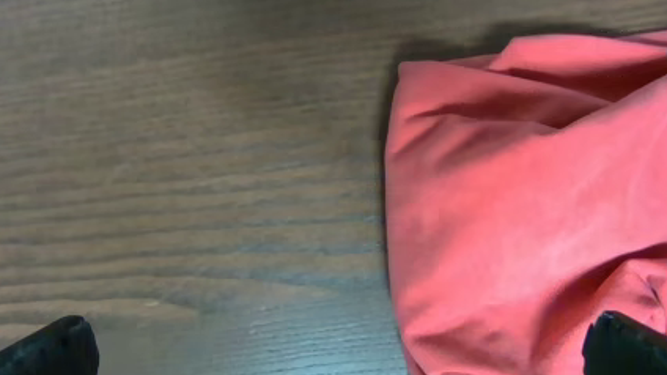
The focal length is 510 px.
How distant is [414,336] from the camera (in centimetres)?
26.5

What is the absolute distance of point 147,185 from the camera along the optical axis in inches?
11.10

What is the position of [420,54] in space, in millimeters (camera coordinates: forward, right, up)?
(279, 48, 74)

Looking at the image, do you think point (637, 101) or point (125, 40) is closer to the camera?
point (637, 101)

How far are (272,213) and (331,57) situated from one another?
0.300 ft

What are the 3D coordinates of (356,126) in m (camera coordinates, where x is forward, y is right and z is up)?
(0.279, 0.013, 0.033)

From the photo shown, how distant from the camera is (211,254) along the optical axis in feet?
0.916

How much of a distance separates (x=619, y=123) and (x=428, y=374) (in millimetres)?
159

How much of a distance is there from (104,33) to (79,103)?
4.2 centimetres

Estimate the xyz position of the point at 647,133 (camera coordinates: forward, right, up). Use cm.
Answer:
(25.2, 15.8, 2.7)

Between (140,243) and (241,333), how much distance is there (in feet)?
0.240

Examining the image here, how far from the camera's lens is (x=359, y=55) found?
0.281 metres

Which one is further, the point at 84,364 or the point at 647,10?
the point at 647,10

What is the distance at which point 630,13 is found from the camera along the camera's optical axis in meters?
0.276

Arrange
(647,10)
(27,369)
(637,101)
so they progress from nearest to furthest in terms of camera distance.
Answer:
(27,369)
(637,101)
(647,10)

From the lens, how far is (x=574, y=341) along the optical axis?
0.255 meters

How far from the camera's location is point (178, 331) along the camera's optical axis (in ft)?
0.913

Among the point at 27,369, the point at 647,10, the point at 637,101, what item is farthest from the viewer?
the point at 647,10

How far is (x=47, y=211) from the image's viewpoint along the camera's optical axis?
283 mm

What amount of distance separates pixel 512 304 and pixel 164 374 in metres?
0.186

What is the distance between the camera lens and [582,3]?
0.909 feet

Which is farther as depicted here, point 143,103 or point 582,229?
point 143,103

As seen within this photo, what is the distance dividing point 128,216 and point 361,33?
163mm
